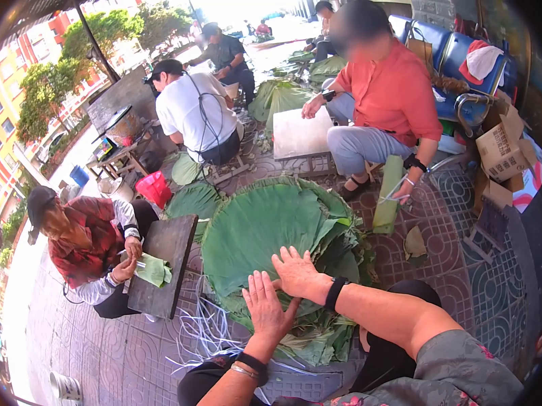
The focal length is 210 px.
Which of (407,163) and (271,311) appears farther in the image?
(407,163)

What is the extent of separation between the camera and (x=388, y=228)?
29.82 inches

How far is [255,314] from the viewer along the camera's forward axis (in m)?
0.416

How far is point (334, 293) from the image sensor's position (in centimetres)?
33.7

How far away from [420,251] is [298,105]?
129.5 centimetres

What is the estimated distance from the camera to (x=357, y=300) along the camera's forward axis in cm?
30.6

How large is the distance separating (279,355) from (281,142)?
3.362 feet

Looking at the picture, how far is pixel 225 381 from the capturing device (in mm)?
286

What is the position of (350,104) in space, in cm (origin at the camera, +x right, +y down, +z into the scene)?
(45.9, -56.3, 103.5)

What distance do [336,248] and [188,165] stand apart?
1.518 meters

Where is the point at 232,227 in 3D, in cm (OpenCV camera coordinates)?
(-11.5, 7.4, 61.1)

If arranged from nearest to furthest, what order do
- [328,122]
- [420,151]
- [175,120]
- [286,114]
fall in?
[420,151] → [175,120] → [328,122] → [286,114]

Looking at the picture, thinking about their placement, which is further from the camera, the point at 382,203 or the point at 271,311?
the point at 382,203

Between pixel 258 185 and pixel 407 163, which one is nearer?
pixel 258 185

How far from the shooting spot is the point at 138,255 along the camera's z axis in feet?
2.332

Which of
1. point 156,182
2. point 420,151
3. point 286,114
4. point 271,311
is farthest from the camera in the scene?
point 156,182

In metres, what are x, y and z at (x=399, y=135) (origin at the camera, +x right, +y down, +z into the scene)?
(0.582, -0.305, 0.776)

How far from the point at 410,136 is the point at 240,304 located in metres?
0.987

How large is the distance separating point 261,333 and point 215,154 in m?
1.012

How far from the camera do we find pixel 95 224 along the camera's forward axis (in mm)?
707

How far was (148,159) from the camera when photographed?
5.824 feet

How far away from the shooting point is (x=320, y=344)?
2.218ft

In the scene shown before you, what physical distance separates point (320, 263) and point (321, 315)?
30.7 cm
